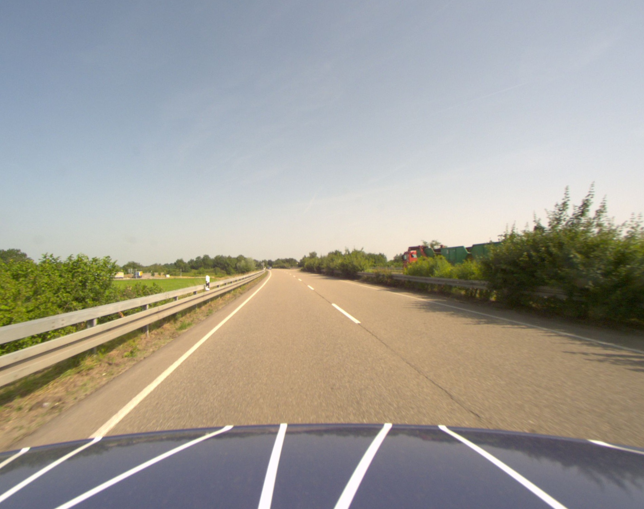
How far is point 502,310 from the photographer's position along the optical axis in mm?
11016

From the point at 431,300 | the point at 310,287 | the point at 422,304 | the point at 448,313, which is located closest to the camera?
the point at 448,313

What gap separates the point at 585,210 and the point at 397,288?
12.1 meters

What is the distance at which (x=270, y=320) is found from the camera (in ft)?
30.6

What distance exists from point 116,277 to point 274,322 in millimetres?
5990

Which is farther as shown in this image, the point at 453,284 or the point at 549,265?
the point at 453,284

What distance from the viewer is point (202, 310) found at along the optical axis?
11544 millimetres

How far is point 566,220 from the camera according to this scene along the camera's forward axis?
9.49m

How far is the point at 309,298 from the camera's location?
50.5ft

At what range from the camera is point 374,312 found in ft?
35.5

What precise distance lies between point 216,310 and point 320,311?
4199 mm

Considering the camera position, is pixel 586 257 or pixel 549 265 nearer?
pixel 586 257

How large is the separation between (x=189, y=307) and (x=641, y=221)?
10851 millimetres

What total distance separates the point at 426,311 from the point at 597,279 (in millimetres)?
4329

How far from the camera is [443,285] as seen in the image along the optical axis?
1485 centimetres

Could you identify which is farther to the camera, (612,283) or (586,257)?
(586,257)

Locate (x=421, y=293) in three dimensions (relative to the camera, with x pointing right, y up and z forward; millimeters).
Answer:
(5104, -2087, 17066)

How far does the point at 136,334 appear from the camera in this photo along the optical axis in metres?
5.47

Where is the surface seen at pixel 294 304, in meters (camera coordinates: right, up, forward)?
(-1.30, -2.18, 13.41)

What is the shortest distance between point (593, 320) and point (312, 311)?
24.7ft

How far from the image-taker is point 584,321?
27.4 ft

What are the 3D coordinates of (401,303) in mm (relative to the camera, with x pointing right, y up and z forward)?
(3041, -1980, 12743)

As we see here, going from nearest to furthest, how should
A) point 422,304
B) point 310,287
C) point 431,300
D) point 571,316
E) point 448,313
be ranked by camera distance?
1. point 571,316
2. point 448,313
3. point 422,304
4. point 431,300
5. point 310,287
